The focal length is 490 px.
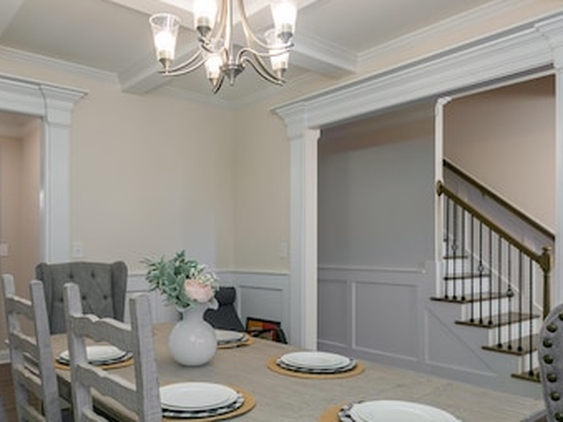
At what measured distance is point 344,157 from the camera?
16.2ft

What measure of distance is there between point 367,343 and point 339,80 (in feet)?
7.84

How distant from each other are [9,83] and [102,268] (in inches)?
55.6

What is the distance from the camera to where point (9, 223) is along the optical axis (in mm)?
4865

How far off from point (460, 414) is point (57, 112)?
3185mm

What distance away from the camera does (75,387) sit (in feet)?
4.30

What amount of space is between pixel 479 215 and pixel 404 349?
1.34 metres

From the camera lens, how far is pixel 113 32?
2.98 m

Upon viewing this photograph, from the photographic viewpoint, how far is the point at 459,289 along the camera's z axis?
4414mm

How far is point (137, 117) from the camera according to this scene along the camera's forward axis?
388 centimetres

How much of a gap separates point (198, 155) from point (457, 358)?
8.95 ft

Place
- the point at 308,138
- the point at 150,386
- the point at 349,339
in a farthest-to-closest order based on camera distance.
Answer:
1. the point at 349,339
2. the point at 308,138
3. the point at 150,386

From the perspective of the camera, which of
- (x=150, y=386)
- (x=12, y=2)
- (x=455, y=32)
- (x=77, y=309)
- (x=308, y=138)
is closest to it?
(x=150, y=386)

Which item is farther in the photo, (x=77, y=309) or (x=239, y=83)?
(x=239, y=83)

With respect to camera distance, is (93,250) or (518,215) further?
(518,215)

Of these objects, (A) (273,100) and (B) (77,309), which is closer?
(B) (77,309)

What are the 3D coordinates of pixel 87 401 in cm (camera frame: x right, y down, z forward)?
(-57, 55, 133)

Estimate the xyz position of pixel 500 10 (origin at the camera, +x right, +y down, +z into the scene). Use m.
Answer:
(1.15, -1.05, 2.83)

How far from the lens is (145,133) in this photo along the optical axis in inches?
154

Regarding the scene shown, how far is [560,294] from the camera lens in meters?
2.51

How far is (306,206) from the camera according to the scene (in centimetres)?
384

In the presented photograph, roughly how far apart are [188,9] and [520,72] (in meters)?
1.74

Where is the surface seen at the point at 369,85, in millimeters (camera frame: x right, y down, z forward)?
(565, -824, 3396)
